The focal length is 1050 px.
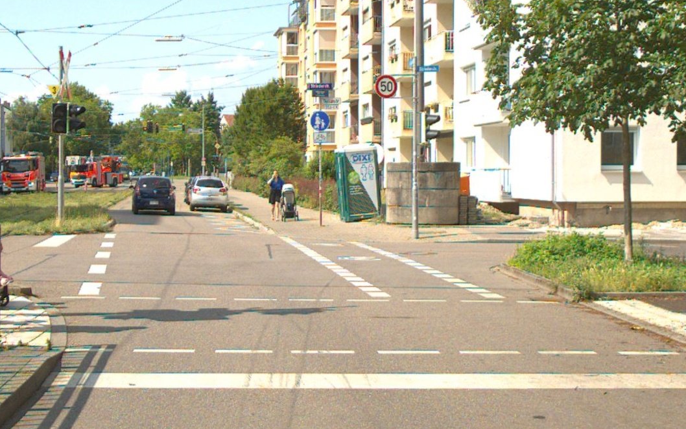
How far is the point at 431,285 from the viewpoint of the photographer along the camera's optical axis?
583 inches

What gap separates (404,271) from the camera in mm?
16875

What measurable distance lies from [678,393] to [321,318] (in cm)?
435

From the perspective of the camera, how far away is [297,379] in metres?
7.72

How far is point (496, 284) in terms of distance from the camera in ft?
49.5

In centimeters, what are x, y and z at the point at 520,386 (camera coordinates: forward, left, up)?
(763, -126, -117)

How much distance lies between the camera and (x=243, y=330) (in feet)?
32.7

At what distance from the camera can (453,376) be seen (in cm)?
795

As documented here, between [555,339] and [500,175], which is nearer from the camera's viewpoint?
[555,339]

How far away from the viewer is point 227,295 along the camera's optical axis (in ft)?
43.3

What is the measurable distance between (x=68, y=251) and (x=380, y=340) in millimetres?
11923

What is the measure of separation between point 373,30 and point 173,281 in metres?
45.8

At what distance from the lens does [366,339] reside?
31.2 feet

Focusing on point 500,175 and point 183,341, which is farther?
point 500,175

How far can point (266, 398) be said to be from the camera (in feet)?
23.4

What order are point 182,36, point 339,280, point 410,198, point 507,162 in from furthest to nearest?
1. point 182,36
2. point 507,162
3. point 410,198
4. point 339,280

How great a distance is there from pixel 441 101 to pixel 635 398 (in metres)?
40.9

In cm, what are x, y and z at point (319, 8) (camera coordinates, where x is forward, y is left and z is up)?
(7549, 170, 1421)

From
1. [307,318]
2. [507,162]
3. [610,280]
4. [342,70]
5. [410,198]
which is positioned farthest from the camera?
[342,70]

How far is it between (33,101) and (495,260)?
13414mm

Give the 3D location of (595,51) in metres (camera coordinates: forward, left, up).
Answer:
(15.07, -3.57, 2.21)

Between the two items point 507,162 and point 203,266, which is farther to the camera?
point 507,162

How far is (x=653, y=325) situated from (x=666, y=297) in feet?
8.46
